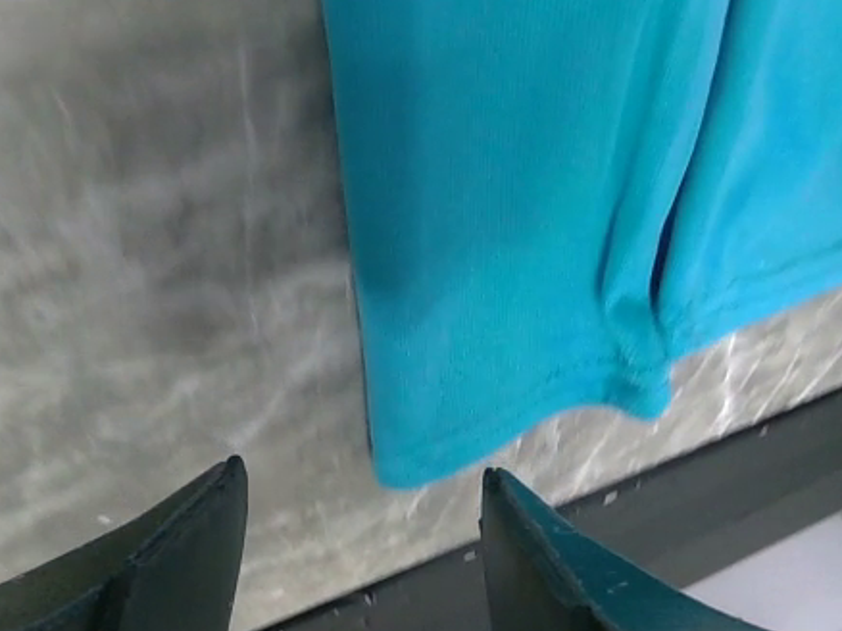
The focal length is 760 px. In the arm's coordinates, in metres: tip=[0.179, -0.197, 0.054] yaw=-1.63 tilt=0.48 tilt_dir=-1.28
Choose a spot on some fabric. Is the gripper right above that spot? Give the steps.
Fabric: at (533, 77)
Spot straight below the gripper: (282, 347)
Error right in the picture ≈ 0.055 m
Error up in the picture ≈ 0.059 m
Picture right, in the arm's axes = (cos(yaw), sin(yaw)) = (cos(-1.63), sin(-1.63)) = (-0.059, -0.998)
Picture up, in the arm's axes = (-sin(yaw), cos(yaw)) = (0.998, -0.059)
Move = error right × picture right + error up × picture up = 0.055 × (-0.059, -0.998) + 0.059 × (0.998, -0.059) = (0.056, -0.058) m
Target = tip + move = (0.179, -0.197) + (0.056, -0.058) = (0.235, -0.255) m
Length of the move = √(0.056² + (-0.058)²) = 0.081 m
Lined up (within 0.02 m)? 0.081 ≥ 0.02, so no
